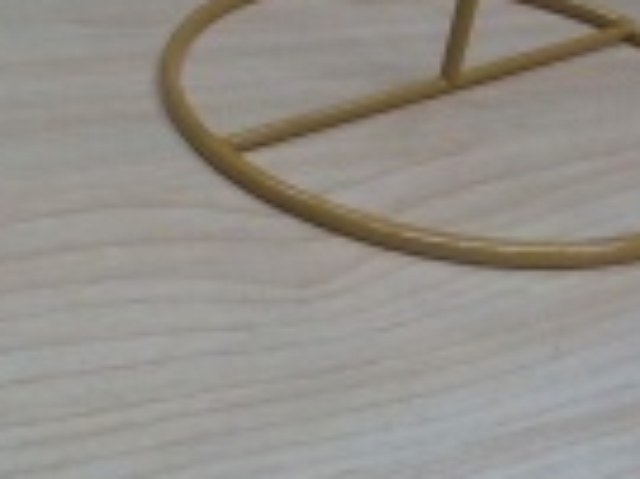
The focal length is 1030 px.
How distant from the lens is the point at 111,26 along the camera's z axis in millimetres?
308

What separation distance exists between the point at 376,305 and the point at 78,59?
0.418ft

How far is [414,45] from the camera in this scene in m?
0.319

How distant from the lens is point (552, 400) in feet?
0.646

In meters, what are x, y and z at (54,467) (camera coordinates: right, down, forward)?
(-0.044, 0.038, 0.167)

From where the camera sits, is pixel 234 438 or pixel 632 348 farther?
pixel 632 348

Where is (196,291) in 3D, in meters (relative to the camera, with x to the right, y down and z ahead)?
(-0.026, 0.011, 0.209)

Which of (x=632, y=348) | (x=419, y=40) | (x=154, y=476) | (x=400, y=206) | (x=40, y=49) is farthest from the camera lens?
(x=419, y=40)

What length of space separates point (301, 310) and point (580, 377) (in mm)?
54

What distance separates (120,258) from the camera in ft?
0.708

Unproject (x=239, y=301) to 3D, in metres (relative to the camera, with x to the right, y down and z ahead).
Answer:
(-0.017, 0.012, 0.209)

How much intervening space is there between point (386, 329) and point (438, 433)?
28 mm

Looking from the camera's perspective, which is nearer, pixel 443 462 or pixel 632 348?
pixel 443 462

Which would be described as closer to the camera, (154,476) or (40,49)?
(154,476)

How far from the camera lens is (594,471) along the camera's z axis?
0.184m

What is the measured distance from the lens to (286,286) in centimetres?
21.5

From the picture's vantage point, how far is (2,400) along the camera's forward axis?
0.177 m

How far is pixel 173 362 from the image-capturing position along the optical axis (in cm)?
19.2

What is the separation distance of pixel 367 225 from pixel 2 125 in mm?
96

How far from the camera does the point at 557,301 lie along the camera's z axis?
0.730ft

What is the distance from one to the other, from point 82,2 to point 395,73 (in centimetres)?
10.2

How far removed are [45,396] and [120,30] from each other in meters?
0.156

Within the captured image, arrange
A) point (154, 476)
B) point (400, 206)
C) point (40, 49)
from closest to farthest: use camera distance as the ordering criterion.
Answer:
point (154, 476) < point (400, 206) < point (40, 49)
